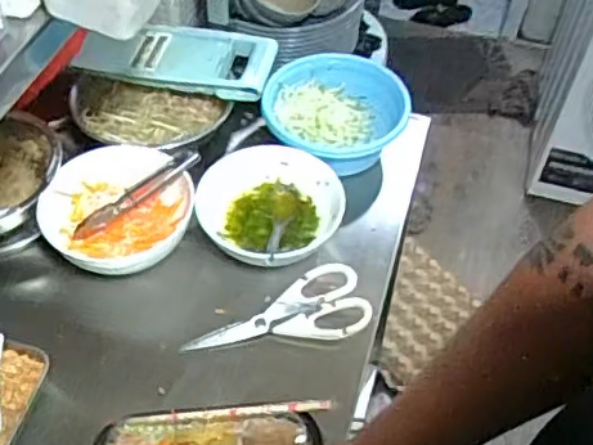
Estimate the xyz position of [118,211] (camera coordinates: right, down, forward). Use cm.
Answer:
(-21.0, -1.3, 84.2)

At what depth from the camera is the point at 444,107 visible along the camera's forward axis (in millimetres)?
2303

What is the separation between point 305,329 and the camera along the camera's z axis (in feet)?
2.660

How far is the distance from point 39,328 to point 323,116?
46.1cm

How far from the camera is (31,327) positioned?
863mm

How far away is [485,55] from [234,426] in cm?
209.9

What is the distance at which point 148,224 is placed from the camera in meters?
0.859

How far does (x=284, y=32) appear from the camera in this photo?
40.10 inches

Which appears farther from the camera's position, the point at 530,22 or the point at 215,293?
the point at 530,22

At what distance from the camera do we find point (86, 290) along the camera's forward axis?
881 millimetres

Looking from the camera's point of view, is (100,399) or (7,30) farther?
(100,399)

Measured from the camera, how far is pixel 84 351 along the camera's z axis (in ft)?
2.876

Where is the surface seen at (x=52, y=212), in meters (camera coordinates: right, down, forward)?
(-0.286, -0.011, 0.830)

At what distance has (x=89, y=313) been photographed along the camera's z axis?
88.3 cm

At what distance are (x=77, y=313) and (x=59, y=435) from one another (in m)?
0.184

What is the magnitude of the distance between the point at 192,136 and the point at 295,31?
23.3 centimetres

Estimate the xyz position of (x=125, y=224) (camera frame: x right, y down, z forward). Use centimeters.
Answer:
(-20.9, 0.2, 86.8)

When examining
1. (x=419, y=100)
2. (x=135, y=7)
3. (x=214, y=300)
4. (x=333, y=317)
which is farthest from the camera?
(x=419, y=100)

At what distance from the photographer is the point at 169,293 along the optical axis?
898 millimetres

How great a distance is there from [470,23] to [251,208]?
6.573ft

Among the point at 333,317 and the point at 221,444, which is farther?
the point at 333,317

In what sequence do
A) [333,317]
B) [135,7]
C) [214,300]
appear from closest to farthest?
[135,7] → [333,317] → [214,300]

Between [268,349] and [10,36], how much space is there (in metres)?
0.432
